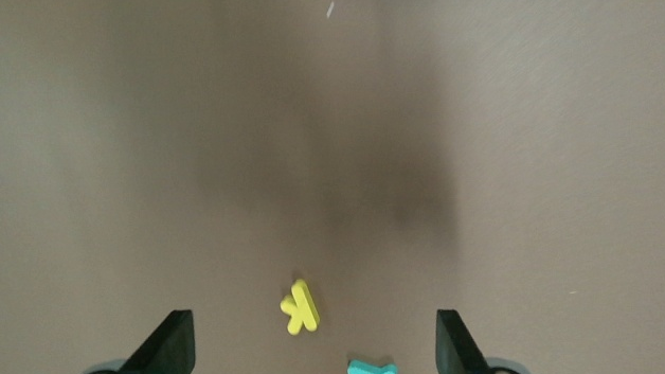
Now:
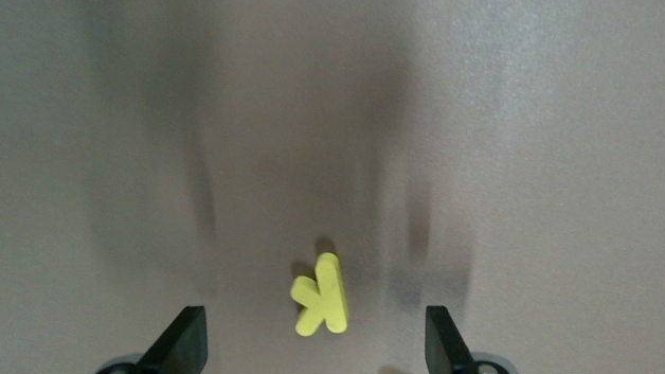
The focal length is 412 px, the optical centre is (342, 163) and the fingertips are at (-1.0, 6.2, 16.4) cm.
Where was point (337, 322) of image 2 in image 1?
[310, 324]
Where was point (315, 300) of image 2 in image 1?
[294, 310]
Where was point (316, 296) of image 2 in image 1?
[294, 307]
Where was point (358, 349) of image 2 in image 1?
[328, 341]
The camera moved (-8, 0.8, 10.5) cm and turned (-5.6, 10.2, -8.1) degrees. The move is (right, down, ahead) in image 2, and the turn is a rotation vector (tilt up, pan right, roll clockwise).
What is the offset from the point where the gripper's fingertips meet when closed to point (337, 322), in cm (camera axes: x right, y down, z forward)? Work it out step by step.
Match in image 1: (310, 324)
Lens distortion: small
With the camera's turn undone = (310, 324) rotated by (5.6, -10.2, 8.1) degrees = (217, 273)
Shift in x = 217 - 337 = -120 px
Pixels from centre = 217 - 342 = -125 px
Depth = (focal length · move right - pixels from centre · move ahead) / shift = (412 · (-8) - (-125) · 10.5) / (-120) = (-3296 - (-1312.5)) / (-120) = -1983.5 / (-120) = 16.5 cm
Right of the camera = (x - centre x) · depth / focal length = (337 - 342) · 16.5 / 412 = -0.2 cm
Down from the camera = (y - centre y) · depth / focal length = (322 - 163) · 16.5 / 412 = 6.4 cm
From the fingertips = (right, down, depth) - fingertips = (-0.2, 6.4, 16.5) - (-1.0, 6.2, 16.4) = (0.8, 0.2, 0.1) cm
Between the fingers? yes
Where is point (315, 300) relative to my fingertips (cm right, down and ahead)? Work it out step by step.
Match in image 1: (294, 310)
Lens distortion: small
With the camera's turn undone = (294, 310) rotated by (5.6, -10.2, 8.1) degrees = (202, 258)
Shift in x = 202 - 315 = -113 px
Pixels from centre = 202 - 342 = -140 px
Depth = (focal length · move right - pixels from centre · move ahead) / shift = (412 · (-8) - (-140) · 10.5) / (-113) = (-3296 - (-1470)) / (-113) = -1826 / (-113) = 16.2 cm
Right of the camera = (x - centre x) · depth / focal length = (315 - 342) · 16.2 / 412 = -1.1 cm
Down from the camera = (y - centre y) · depth / focal length = (300 - 163) · 16.2 / 412 = 5.4 cm
From the fingertips = (right, down, depth) - fingertips = (-1.1, 5.4, 16.2) - (-1.0, 6.2, 16.4) = (-0.1, -0.8, -0.2) cm
Between the fingers? yes
